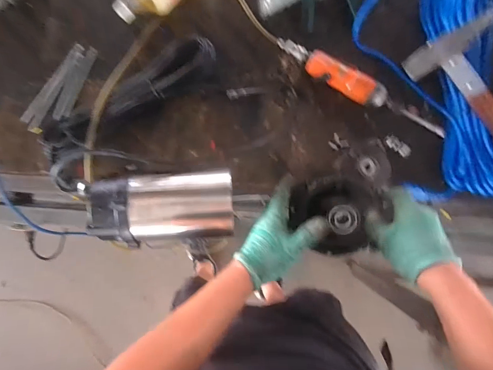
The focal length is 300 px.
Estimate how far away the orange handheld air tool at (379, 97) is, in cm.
52.9
